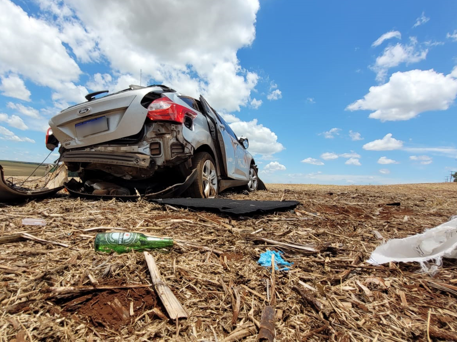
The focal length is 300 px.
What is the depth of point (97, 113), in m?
3.153
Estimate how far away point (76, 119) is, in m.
3.274
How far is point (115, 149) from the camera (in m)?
3.055
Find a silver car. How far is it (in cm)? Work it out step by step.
Pixel: (151, 143)
Edge pixels: (49, 130), (253, 158)
Apparent size = √((253 - 49)² + (158 - 130)²) = 206 px
True size ≈ 223.1 cm
Depth = focal length · true size / apparent size = 300 · 223.1 / 206 = 324.9 cm
